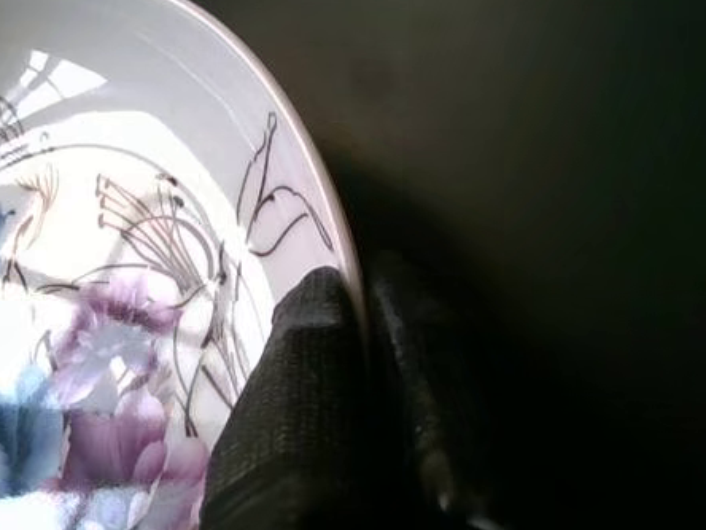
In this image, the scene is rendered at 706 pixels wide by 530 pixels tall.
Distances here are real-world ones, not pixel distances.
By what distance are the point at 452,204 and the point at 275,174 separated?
33 millimetres

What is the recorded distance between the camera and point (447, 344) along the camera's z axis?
7.0 centimetres

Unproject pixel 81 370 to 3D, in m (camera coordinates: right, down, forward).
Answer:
(-0.057, 0.022, 0.132)

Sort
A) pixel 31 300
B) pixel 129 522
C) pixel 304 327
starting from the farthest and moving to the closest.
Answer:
pixel 31 300, pixel 129 522, pixel 304 327

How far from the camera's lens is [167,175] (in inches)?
5.35

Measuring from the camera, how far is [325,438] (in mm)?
62

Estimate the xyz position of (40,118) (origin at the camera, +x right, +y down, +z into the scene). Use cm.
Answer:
(-7.7, -3.6, 15.2)

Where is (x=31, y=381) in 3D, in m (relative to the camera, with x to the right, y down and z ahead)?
(-0.071, 0.026, 0.138)

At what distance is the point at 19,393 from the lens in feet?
0.453

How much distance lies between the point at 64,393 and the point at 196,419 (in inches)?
1.35

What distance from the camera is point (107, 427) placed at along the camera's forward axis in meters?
0.125

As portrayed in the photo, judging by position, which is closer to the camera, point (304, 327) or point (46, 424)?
point (304, 327)

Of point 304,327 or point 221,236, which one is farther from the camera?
point 221,236

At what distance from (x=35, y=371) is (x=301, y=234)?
0.243 ft

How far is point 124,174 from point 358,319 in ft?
0.280

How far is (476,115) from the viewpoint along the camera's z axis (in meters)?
0.124

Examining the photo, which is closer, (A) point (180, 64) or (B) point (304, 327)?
(B) point (304, 327)

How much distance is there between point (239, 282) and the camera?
12.1 cm

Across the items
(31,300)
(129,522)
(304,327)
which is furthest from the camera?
(31,300)

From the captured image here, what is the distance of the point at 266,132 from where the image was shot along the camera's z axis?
0.366 feet

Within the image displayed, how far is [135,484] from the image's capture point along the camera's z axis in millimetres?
119

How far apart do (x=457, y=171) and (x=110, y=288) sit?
3.04 inches
